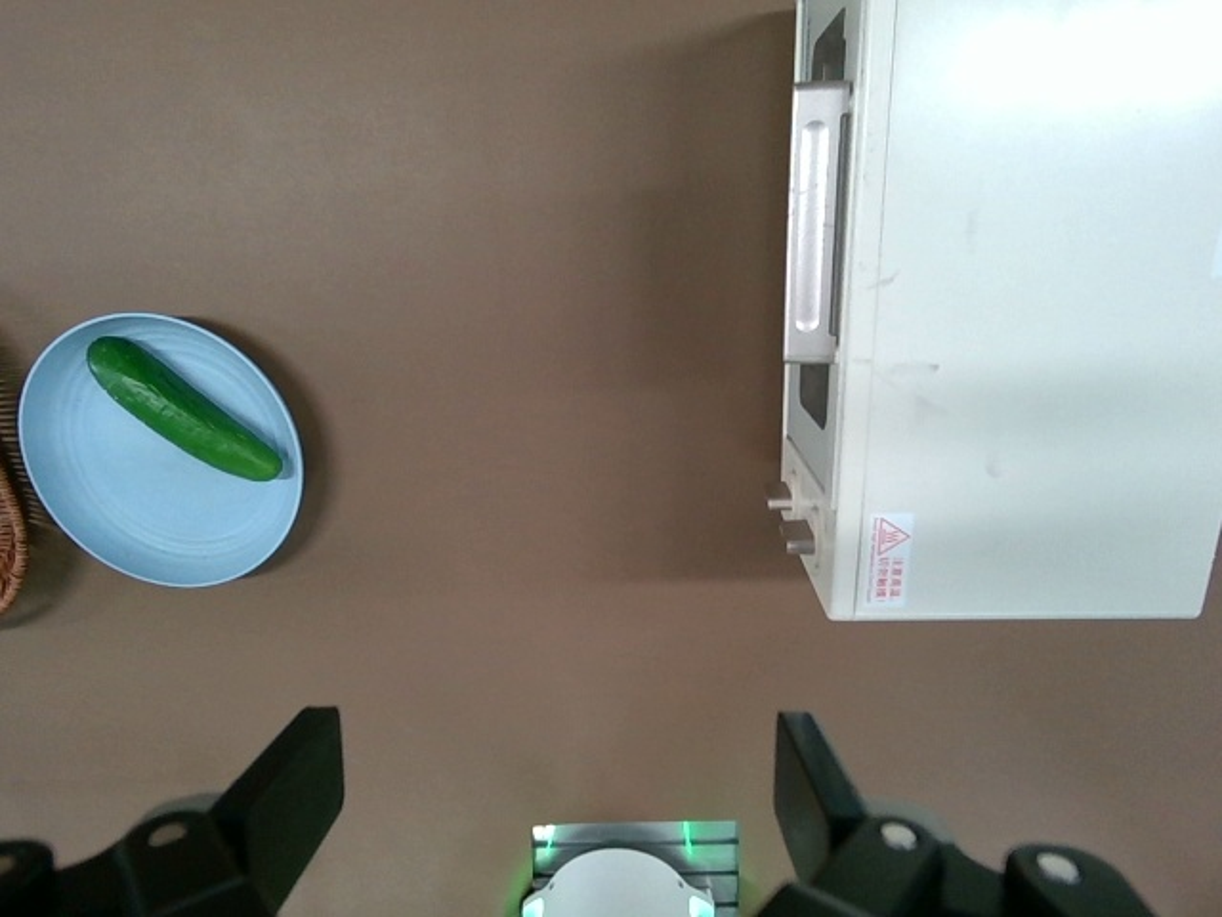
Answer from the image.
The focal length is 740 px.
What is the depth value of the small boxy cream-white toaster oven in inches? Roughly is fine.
That's 14 inches.
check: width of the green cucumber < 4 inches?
yes
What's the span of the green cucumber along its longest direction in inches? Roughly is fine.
Probably 6 inches.
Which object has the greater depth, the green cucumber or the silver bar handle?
The green cucumber is further.
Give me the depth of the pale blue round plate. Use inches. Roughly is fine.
Roughly 24 inches from the viewpoint.
